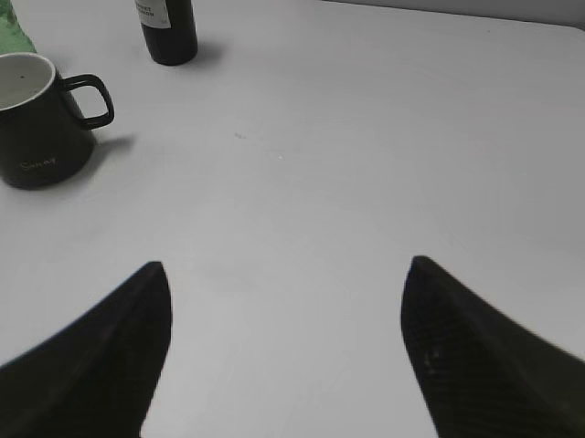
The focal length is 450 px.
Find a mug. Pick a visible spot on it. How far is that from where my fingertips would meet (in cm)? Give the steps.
Where the fingertips would meet: at (290, 296), depth ≈ 12.1 cm
Mug: at (41, 122), depth ≈ 36.2 cm
Ahead = object depth - fingertip depth = 36.2 - 12.1 = 24.1 cm
Right of the fingertips ≈ -20.1 cm
Down from the fingertips ≈ -9.0 cm
Distance = √(ahead² + right² + down²) = √(24.1² + (-20.1)² + (-9.0)²) = 32.6 cm
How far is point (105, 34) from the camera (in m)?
0.57
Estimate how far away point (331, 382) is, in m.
0.30
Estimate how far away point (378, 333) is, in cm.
32.6
